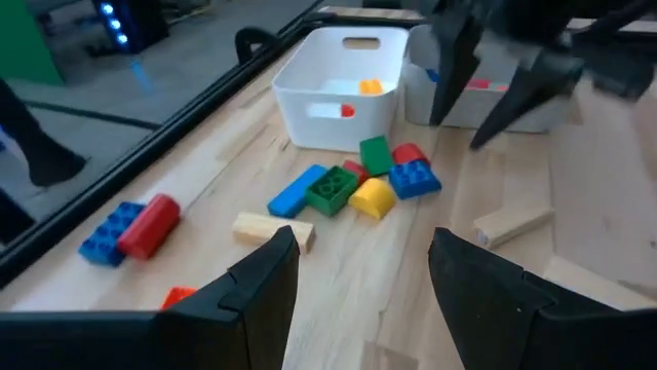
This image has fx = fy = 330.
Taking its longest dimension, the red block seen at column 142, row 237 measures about 63 mm.
